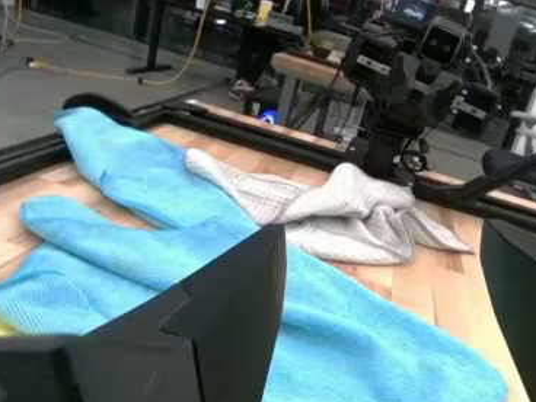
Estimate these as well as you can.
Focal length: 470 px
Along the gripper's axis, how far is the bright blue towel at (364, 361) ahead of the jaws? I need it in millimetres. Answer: 186 mm along the approach axis.
